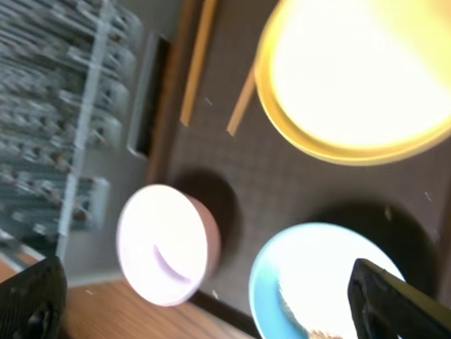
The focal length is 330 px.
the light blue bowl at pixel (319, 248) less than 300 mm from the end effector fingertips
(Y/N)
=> Y
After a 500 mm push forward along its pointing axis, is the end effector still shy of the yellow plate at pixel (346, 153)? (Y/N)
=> N
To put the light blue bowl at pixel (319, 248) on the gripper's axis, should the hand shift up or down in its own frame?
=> down
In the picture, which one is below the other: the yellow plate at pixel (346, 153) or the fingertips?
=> the fingertips
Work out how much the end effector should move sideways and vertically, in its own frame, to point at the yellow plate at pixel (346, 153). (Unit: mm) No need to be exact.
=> right by 122, then down by 36
